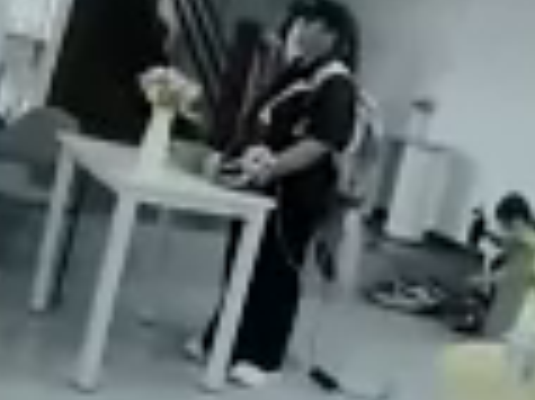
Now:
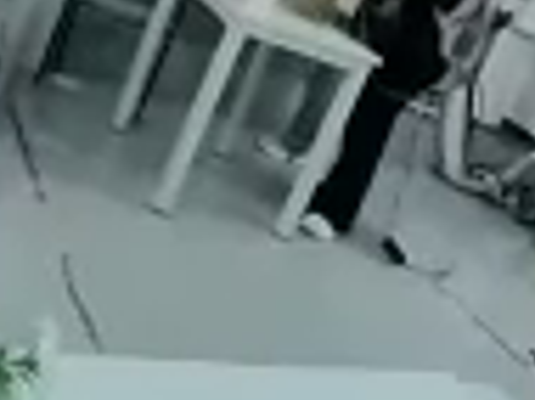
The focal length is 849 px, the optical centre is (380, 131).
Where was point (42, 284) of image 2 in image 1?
out of view
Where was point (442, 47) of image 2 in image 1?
[338, 181]
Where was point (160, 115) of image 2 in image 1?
[74, 292]
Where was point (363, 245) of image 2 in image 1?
[295, 382]
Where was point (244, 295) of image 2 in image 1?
out of view
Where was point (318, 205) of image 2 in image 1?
[242, 353]
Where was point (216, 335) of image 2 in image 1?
out of view
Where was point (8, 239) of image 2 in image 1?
out of view
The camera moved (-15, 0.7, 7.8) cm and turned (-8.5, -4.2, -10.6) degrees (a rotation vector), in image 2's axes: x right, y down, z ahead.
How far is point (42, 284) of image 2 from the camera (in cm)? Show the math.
Same point in image 1: out of view, so can't triangulate
Depth: about 204.5 cm
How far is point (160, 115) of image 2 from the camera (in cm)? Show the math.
Same point in image 1: (74, 292)
Lens distortion: too large to triangulate
Depth: about 375.1 cm
